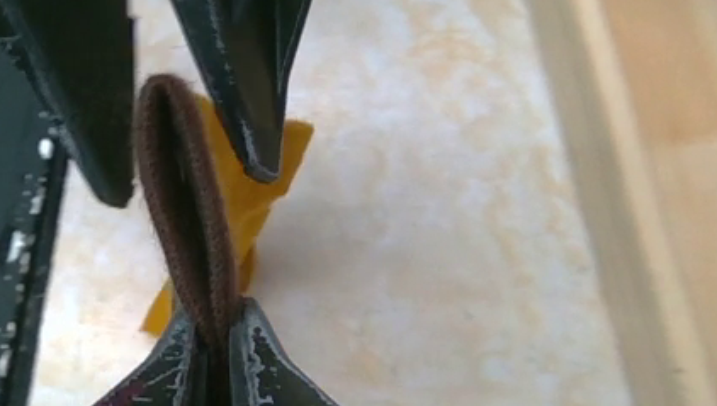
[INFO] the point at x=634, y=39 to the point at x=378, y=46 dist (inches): 5.9
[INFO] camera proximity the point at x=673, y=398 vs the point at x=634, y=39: point at x=673, y=398
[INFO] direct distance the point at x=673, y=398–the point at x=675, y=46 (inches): 8.2
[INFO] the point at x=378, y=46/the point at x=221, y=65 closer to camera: point at x=221, y=65
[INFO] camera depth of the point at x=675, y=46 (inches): 18.1
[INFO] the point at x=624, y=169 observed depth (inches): 15.1
